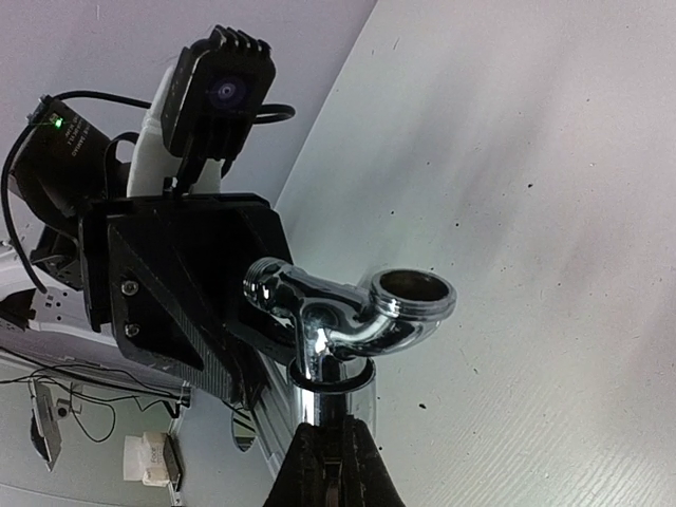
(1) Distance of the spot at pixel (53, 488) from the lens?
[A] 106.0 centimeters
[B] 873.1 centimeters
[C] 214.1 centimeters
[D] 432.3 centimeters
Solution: A
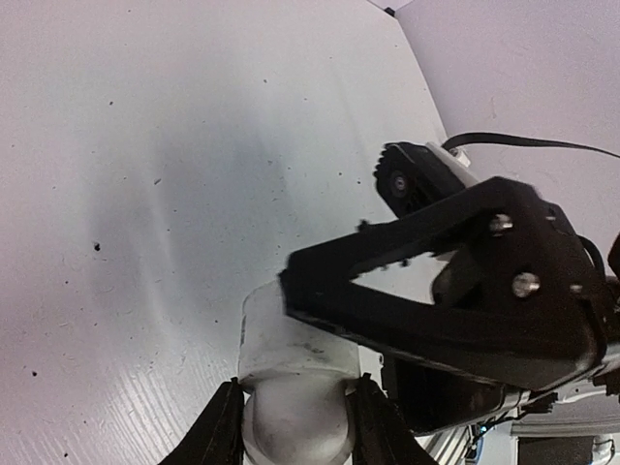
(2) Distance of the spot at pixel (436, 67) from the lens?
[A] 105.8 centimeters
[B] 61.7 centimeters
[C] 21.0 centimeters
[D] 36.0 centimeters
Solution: B
